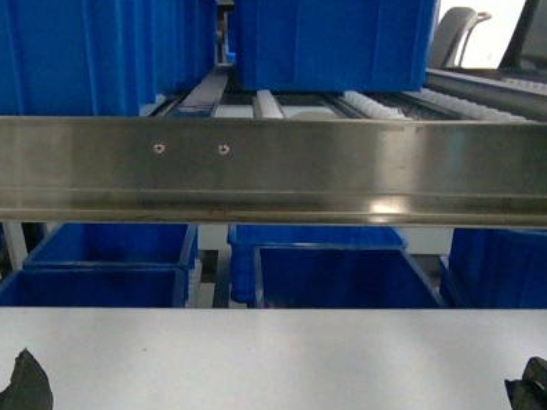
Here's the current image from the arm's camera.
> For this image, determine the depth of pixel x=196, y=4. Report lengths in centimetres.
94.2
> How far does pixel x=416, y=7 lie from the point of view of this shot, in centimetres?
96.0
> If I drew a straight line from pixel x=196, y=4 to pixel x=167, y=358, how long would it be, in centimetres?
65.4
